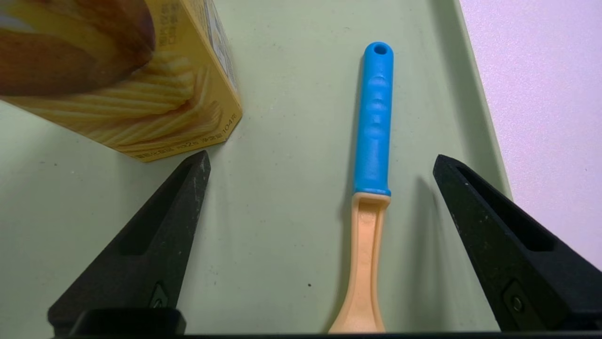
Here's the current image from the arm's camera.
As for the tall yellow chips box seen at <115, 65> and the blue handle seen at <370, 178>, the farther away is the blue handle.
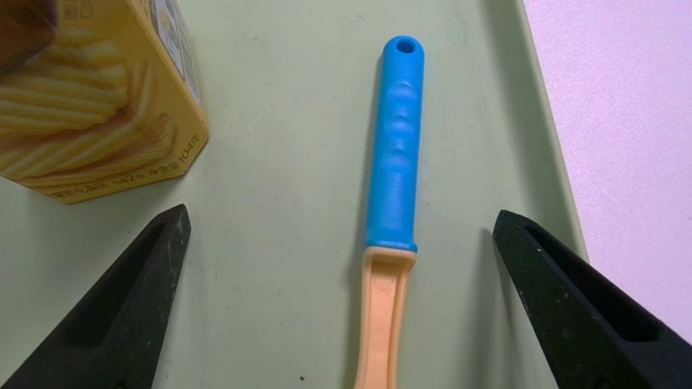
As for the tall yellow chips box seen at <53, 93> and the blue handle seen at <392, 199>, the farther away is the blue handle.
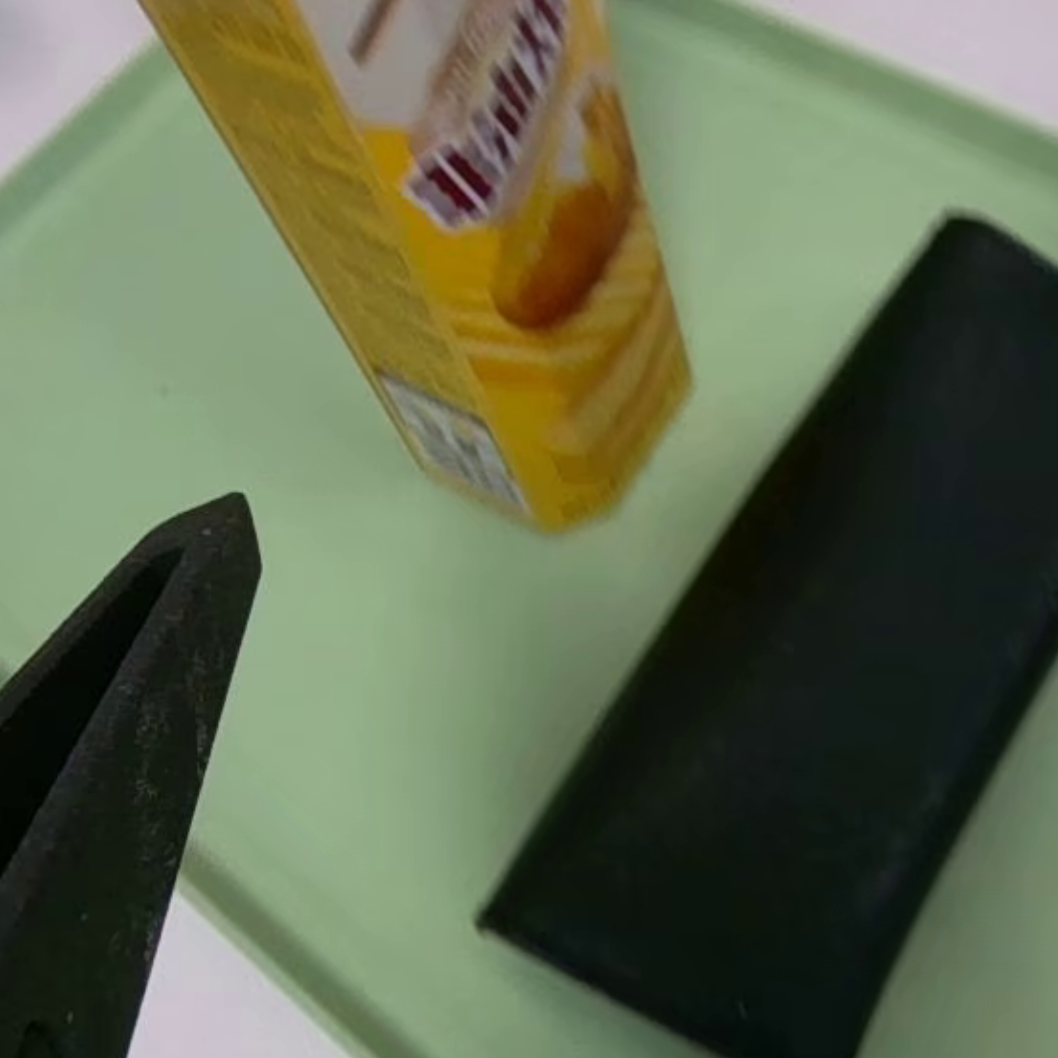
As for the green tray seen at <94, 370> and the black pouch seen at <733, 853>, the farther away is the green tray.
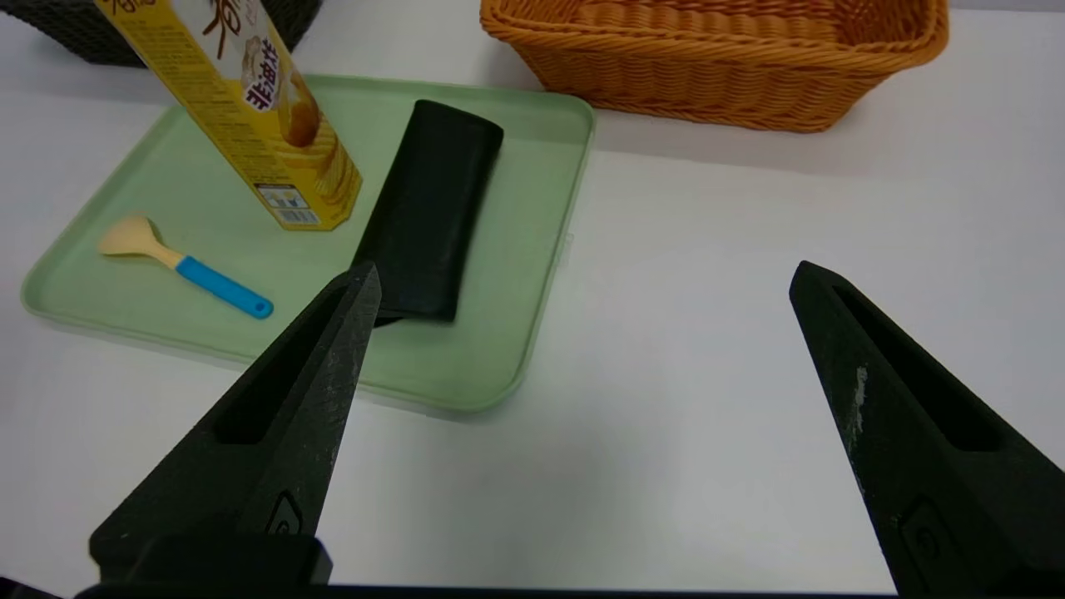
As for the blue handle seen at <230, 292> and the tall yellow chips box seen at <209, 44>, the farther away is the blue handle.
